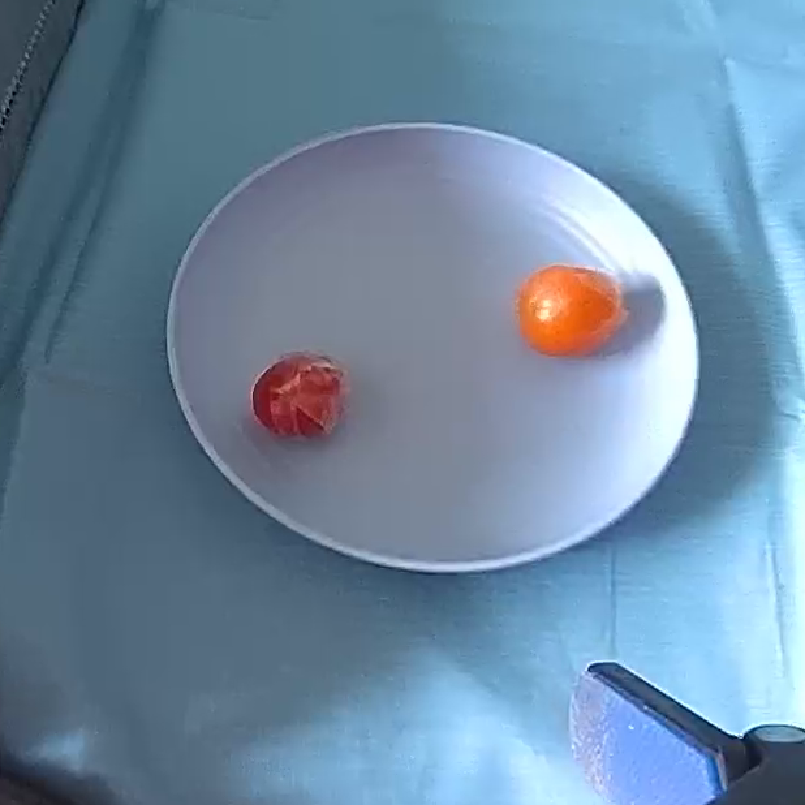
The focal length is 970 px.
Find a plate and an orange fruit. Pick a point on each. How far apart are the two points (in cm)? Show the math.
Plate: pixel (461, 506), depth ≈ 32.9 cm
Orange fruit: pixel (569, 309), depth ≈ 33.7 cm
Gap across the image ≈ 8.2 cm
Depth gap = 33.7 − 32.9 = 0.8 cm
Straight-line distance = √(gap across the image² + depth gap²) = √(8.2² + 0.8²) = 8.2 cm
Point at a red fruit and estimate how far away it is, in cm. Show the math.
Location: (300, 397)
Edge pixels: (249, 397), (345, 397)
Apparent span = 345 − 249 = 96 px
True span ≈ 3.4 cm
Distance from the camera = focal length × true span / apparent span = 970 × 3.4 / 96 = 34.4 cm
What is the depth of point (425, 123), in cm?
42.0
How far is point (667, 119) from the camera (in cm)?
41.4
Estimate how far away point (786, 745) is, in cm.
8.9
